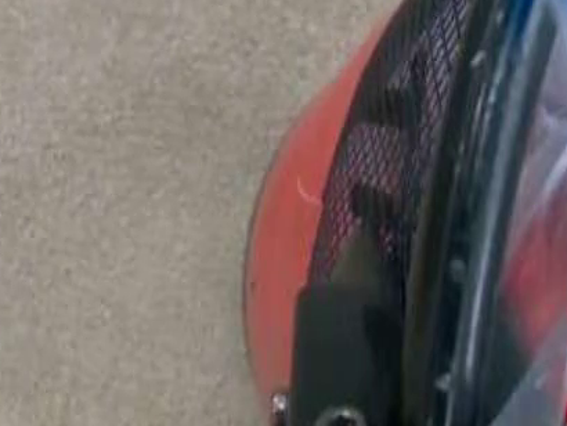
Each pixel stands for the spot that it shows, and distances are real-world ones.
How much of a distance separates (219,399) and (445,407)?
30.7 centimetres

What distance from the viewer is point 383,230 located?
12.6cm

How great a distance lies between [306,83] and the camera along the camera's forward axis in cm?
43.9

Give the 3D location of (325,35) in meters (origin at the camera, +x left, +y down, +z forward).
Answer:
(-0.029, -0.087, 0.450)

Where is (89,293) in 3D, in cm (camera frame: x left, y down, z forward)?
(10.8, 3.5, 38.6)

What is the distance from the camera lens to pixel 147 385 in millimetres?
383

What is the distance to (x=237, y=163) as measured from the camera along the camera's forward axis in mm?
419

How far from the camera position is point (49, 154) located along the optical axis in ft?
1.30

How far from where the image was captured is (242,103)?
0.43m

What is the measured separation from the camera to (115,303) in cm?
38.8

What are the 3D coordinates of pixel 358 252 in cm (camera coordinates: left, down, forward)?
(-1.5, 0.6, 12.9)

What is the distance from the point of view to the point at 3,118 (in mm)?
396

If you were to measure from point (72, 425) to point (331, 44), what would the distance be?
237 mm

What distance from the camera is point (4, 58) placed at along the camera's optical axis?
0.40 metres
